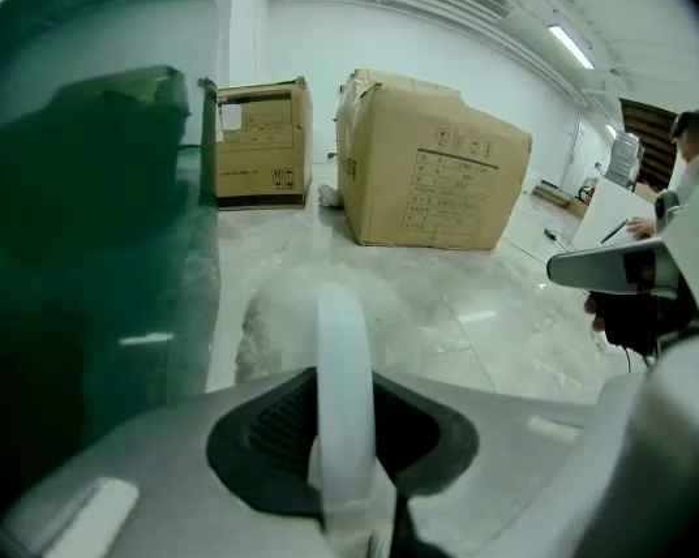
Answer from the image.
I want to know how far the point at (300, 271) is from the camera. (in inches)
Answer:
19.4 in.
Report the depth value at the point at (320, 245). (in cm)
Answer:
60.4 cm.
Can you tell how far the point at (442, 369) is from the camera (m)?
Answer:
0.317 m.
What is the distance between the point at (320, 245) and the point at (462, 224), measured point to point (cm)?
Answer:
46.8 cm.
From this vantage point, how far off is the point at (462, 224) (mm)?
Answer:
595 mm.
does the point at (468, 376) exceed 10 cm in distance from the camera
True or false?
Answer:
True.
